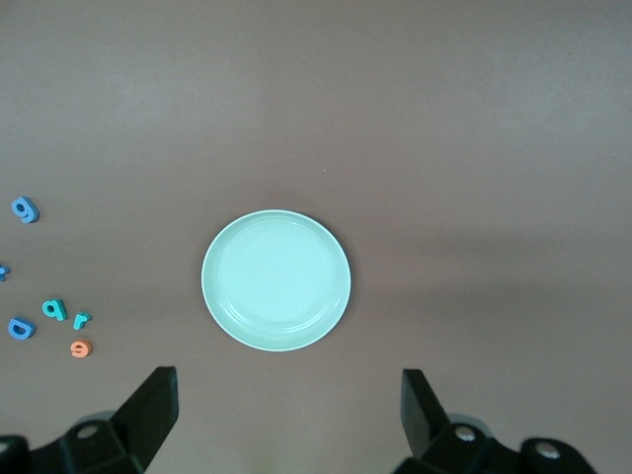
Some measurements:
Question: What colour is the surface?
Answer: The surface is greyish brown.

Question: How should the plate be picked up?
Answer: Grip it gently by the rim, keeping it level.

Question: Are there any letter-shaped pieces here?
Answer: Yes, on the left.

Question: Tell me the distance from the viewpoint to the green plate seen at (x=276, y=280). (in millimeters)
Answer: 530

